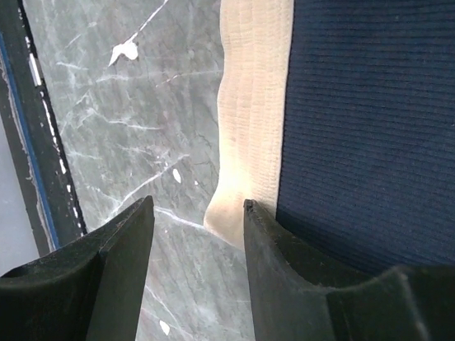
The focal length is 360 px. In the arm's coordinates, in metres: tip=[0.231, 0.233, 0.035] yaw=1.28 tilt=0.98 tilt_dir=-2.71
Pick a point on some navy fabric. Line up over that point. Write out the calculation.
Navy fabric: at (415, 185)
Where the gripper would land: (226, 198)
Gap right in the image: about 0.075 m
Gap up in the image: about 0.020 m
Image right, in the arm's axes = (cos(yaw), sin(yaw)) = (cos(1.28), sin(1.28)) = (0.287, 0.958)
Image up, in the arm's axes = (-sin(yaw), cos(yaw)) = (-0.958, 0.287)
Move = gap right * image right + gap up * image up = 0.075 * (0.287, 0.958) + 0.020 * (-0.958, 0.287) = (0.002, 0.078) m
Target = tip + move = (0.231, 0.233) + (0.002, 0.078) = (0.233, 0.311) m
Length of the move = sqrt(0.002^2 + 0.078^2) = 0.078 m
Lined up already (within 0.02 m)? 0.078 >= 0.02, so no
